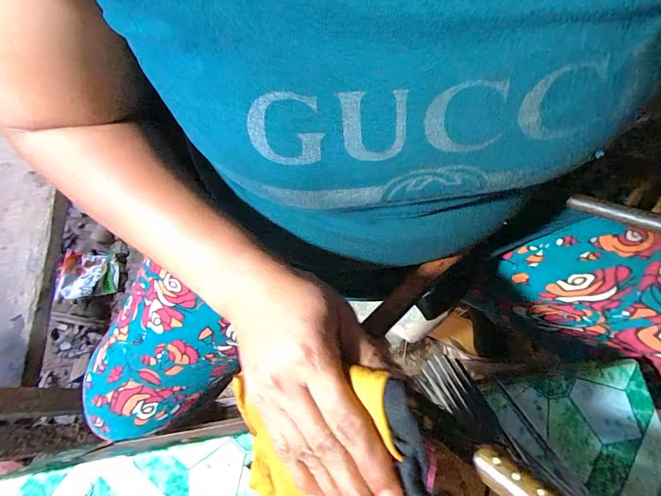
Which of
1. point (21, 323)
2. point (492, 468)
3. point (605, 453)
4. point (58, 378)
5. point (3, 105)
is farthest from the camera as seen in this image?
point (58, 378)

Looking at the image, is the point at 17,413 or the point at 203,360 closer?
the point at 203,360

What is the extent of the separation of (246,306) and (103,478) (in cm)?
20.1

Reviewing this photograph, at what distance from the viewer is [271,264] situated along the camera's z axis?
0.234 meters

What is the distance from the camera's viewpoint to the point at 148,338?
399mm

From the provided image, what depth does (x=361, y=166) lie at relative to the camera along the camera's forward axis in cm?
20.0

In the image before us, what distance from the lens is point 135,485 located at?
0.289 m

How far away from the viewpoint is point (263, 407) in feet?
0.687

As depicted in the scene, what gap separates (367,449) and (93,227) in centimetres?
102.3

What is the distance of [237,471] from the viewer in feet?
0.956

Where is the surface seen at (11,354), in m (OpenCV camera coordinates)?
(-0.551, 0.183, 0.636)

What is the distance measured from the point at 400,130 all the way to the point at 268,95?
67 mm

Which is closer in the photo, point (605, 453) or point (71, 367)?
point (605, 453)

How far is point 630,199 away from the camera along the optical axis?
0.338 meters

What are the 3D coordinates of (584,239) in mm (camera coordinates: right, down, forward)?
(238, -8, 346)

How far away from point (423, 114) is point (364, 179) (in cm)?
4.6

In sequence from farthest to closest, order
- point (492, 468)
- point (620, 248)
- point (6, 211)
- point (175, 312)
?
point (6, 211), point (175, 312), point (620, 248), point (492, 468)

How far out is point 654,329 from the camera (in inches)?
12.44

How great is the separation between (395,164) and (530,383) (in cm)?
22.7

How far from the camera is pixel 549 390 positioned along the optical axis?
300 mm

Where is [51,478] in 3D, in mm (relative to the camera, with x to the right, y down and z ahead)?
(-222, 183, 293)

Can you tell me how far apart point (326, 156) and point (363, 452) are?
151 mm

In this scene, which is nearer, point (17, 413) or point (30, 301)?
point (17, 413)
